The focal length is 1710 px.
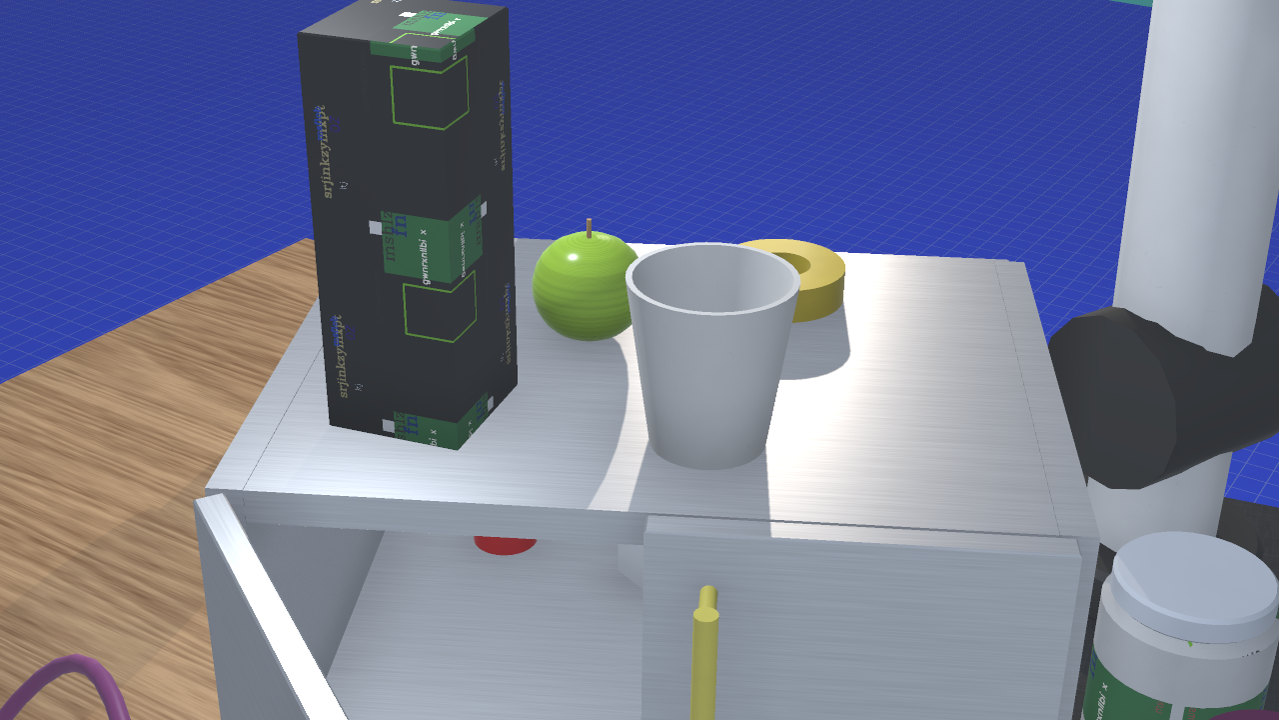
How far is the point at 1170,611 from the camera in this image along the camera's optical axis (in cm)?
83.9

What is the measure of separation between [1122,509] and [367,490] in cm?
47.2

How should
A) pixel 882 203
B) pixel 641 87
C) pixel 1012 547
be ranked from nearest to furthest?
pixel 1012 547 < pixel 882 203 < pixel 641 87

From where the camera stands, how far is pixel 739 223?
378.8 centimetres

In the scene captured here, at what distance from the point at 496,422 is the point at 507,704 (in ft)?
0.59

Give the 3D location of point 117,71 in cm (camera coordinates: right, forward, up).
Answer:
(-143.0, 469.4, 78.9)

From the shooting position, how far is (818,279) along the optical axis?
3.039 ft

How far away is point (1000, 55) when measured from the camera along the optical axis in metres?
4.91

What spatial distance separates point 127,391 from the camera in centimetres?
125.7

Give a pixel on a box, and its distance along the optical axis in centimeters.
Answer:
(413, 214), 74.9 centimeters

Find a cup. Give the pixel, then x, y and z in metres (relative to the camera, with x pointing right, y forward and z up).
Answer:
(710, 354), at (0.031, 0.747, 0.002)

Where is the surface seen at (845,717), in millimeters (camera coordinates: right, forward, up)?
(93, 775, -162)

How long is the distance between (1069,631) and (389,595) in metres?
0.42

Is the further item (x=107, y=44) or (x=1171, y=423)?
(x=107, y=44)

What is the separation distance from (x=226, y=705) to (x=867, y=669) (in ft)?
0.97

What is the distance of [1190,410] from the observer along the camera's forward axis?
0.94 meters

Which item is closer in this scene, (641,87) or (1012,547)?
(1012,547)

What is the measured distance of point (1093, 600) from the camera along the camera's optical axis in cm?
100.8

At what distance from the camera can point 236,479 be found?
0.77 m
